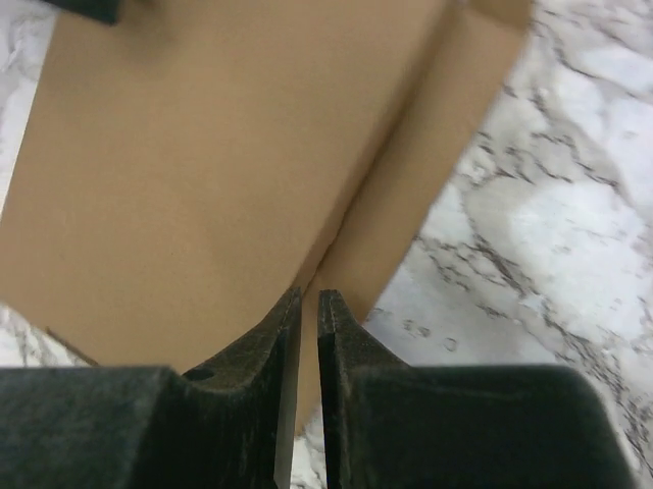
Depth to the spot at <90, 458>, please. -> 3.0 centimetres
Is the gap between the camera and the spot at <632, 50> smaller than 31 centimetres? Return a boolean. -> true
What distance is the spot at <317, 36> from the camera at? -> 12.9 centimetres
How far is the spot at <327, 23> from where the picture was taken? -> 12.9 centimetres
Which is more close to camera, the spot at <331, 276> or the spot at <109, 394>? -> the spot at <109, 394>
How far would I have to move to get from the spot at <632, 50> to the spot at <327, 23> in a straight line? -> 10.6 centimetres
what depth is the spot at <203, 168> at -> 14.5 centimetres
